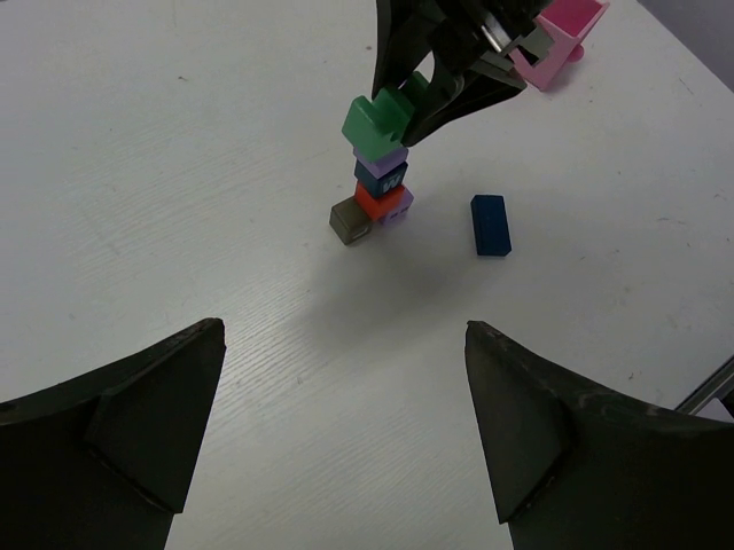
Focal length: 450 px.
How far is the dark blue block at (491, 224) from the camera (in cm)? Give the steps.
True size ≈ 3.3 cm
Opposite edges: (473, 227), (507, 223)
Size in the image = √((507 − 473)² + (227 − 223)²) = 34 px
Distance = focal length × true size / size in the image = 450 × 3.3 / 34 = 43.7 cm
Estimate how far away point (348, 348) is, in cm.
38.4
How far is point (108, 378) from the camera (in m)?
0.093
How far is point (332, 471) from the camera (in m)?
0.348
